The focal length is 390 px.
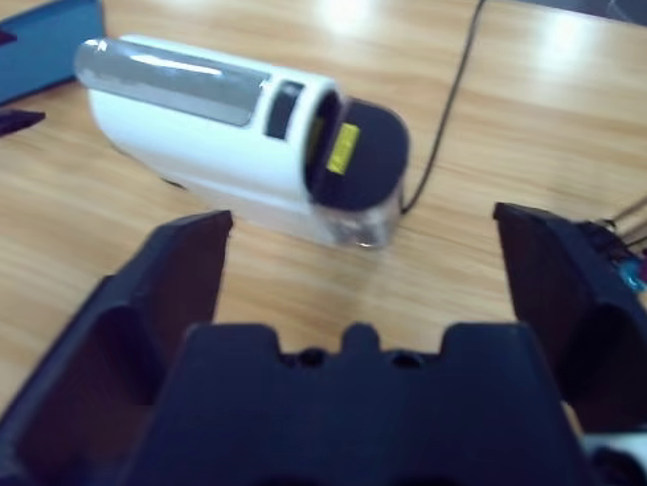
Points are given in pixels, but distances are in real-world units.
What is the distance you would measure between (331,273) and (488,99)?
0.309 metres

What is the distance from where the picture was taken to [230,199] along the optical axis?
419 mm

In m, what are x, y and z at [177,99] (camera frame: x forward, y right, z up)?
(0.316, -0.112, 0.111)

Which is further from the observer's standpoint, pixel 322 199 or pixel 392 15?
pixel 392 15

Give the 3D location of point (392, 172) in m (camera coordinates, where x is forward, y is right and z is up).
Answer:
(0.322, 0.057, 0.058)

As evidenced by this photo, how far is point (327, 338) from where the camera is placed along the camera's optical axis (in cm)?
46.8

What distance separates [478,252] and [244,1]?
0.516 m

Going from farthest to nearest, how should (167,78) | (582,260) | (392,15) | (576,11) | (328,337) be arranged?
1. (576,11)
2. (392,15)
3. (328,337)
4. (167,78)
5. (582,260)

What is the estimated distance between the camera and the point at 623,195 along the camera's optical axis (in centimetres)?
43.3

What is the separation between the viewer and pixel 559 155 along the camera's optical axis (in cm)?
46.0

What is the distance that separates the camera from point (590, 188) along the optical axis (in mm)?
443

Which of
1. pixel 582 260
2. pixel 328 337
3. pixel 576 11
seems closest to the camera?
pixel 582 260

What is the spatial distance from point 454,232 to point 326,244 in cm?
15.7

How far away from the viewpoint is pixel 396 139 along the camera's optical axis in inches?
12.91

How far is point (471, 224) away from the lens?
0.463 metres

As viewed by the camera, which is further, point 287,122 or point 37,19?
point 37,19

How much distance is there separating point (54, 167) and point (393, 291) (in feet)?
1.691

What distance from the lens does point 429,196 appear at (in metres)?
0.483

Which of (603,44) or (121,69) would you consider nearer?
(121,69)

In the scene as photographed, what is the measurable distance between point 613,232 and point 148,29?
716 millimetres

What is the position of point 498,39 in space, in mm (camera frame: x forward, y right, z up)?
(515, 241, 283)

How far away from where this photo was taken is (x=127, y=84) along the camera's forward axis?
32.8cm

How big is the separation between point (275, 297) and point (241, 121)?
247 mm
